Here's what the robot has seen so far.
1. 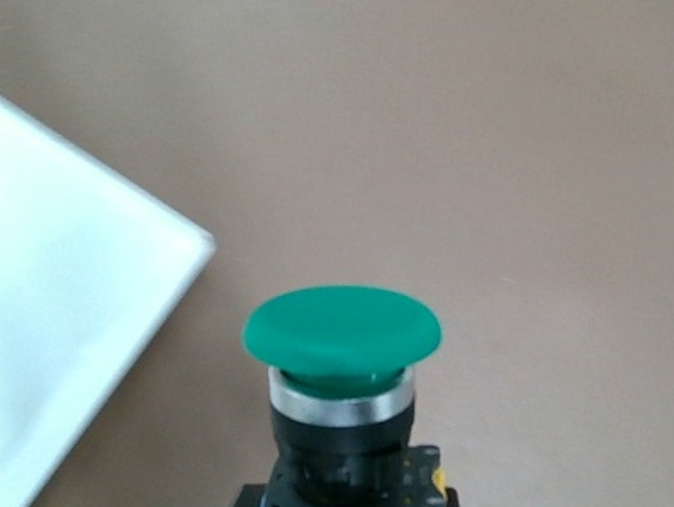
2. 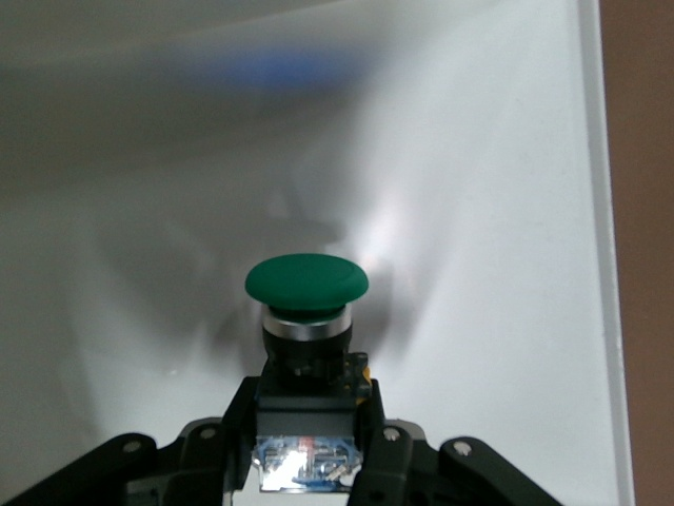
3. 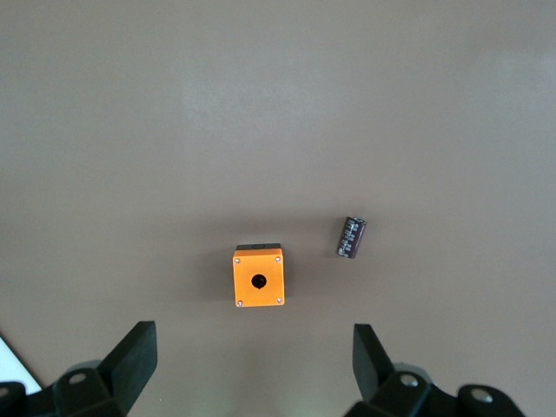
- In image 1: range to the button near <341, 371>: 123mm
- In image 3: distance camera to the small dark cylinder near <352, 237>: 523mm
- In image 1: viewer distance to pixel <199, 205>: 419mm
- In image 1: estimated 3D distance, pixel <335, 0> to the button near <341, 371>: 378mm
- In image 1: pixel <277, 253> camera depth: 411mm
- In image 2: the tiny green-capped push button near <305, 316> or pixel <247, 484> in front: the tiny green-capped push button near <305, 316>
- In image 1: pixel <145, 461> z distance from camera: 385mm
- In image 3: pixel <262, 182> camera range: 526mm
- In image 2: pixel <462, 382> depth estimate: 190mm
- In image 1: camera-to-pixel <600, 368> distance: 393mm
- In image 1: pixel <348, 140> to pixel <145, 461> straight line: 231mm
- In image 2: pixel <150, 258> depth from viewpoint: 172mm
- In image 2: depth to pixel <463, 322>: 184mm
